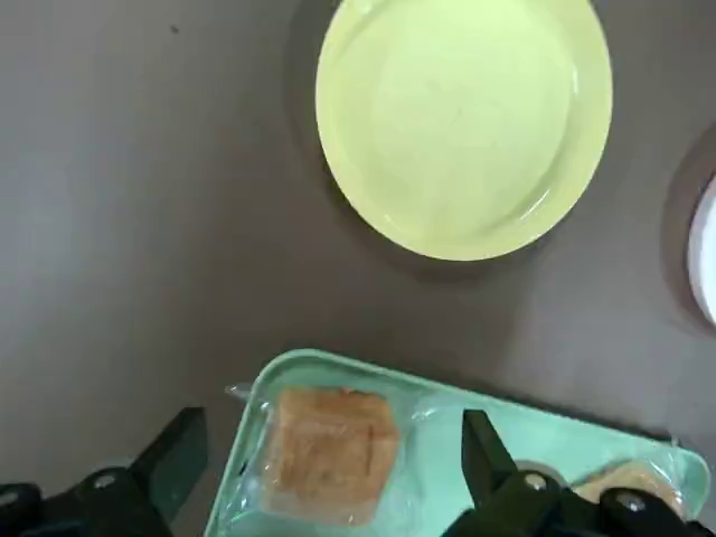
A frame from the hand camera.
**Test item: indicate whether the yellow plate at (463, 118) is located left or right of the gripper.**
right

**Test item: indicate whether the corner pack is located left or right of the gripper.**
left

**In the tool frame, where vertically is the corner pack compared with the gripper's line of pointing, in cm? Leave out the unit. Count up as positive.**
-6.3

**Does pointing the jaws straight at the yellow plate require an upward or a downward shift in the gripper camera image?**
up

**How far back from the lens is the yellow plate, in cm? Leave out the unit.**
26.7

